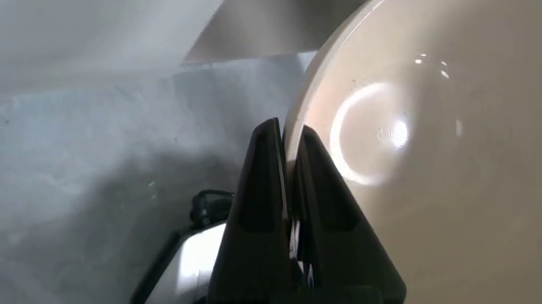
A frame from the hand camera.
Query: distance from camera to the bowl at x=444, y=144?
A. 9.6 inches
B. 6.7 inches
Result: B
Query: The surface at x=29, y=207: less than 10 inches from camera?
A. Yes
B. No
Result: B
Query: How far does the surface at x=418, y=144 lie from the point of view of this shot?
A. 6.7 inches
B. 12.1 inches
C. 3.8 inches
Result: A
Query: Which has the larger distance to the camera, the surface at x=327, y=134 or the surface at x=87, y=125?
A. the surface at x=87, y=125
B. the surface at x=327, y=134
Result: A
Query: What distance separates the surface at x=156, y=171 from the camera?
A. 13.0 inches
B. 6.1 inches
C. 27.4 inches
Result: C
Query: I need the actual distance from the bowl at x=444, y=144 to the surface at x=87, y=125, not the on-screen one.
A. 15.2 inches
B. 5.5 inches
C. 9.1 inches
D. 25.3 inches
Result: D
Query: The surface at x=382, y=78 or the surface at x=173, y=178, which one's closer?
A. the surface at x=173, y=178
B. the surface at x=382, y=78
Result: B
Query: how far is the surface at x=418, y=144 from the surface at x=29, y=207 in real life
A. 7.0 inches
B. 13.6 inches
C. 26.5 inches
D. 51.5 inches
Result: C
